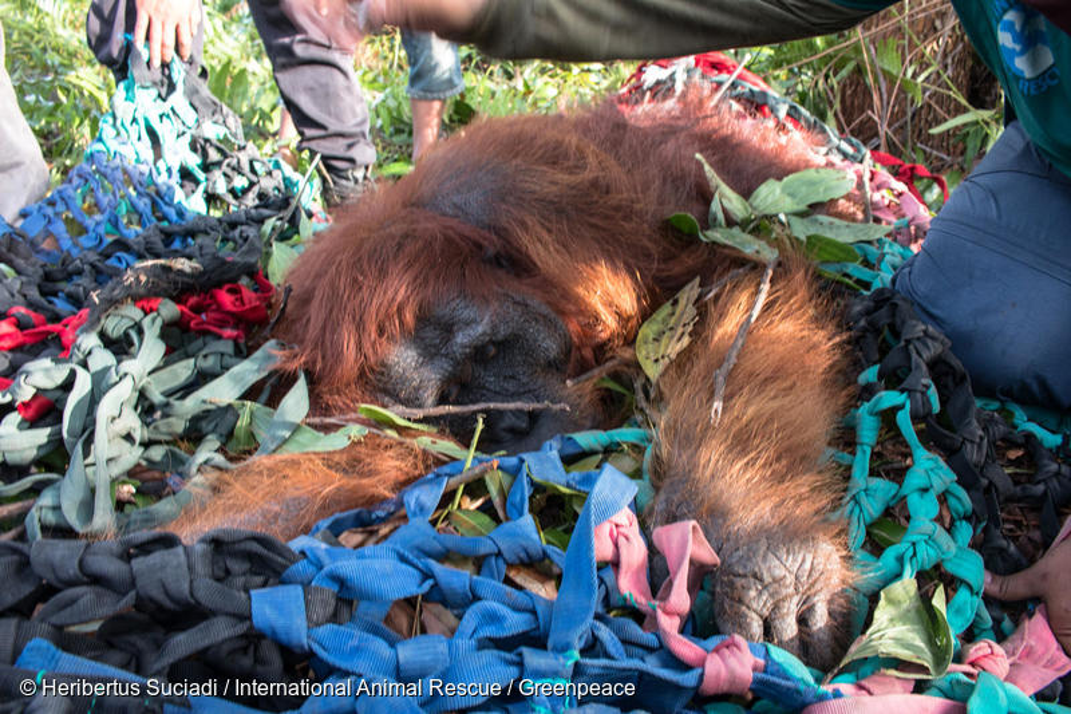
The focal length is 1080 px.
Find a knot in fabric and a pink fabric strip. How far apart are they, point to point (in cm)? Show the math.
Knot in fabric: at (730, 667), depth ≈ 78.5 cm
Pink fabric strip: at (675, 595), depth ≈ 83.9 cm
Offset across the image ≈ 5.2 cm
Depth offset = 83.9 - 78.5 = 5.4 cm
Straight-line distance = √(offset across the image² + depth offset²) = √(5.2² + 5.4²) = 7.5 cm
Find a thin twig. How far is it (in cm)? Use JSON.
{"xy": [445, 410], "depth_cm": 103.2}
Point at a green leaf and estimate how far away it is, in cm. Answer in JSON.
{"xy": [295, 441], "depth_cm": 104.4}
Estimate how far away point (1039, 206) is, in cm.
110.4
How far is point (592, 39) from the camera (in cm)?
108.2
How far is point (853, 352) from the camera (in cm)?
108.0
